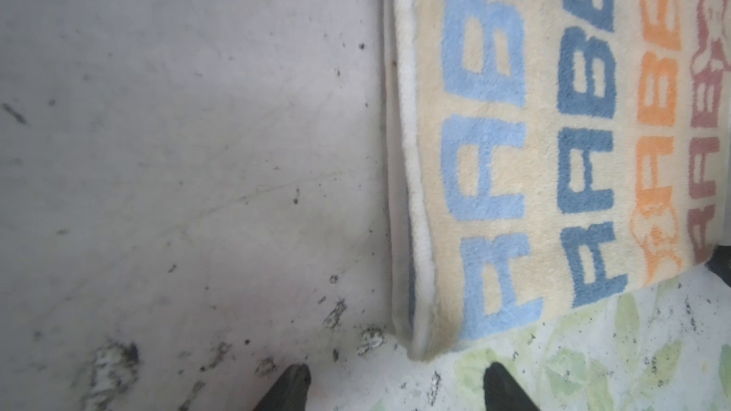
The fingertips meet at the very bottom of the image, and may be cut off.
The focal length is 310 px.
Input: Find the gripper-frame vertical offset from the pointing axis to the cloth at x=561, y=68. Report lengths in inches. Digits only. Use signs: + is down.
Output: -3.1
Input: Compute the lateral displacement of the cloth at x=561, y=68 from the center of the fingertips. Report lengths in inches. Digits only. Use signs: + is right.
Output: 2.8
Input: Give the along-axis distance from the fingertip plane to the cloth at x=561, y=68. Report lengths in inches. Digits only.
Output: 3.0
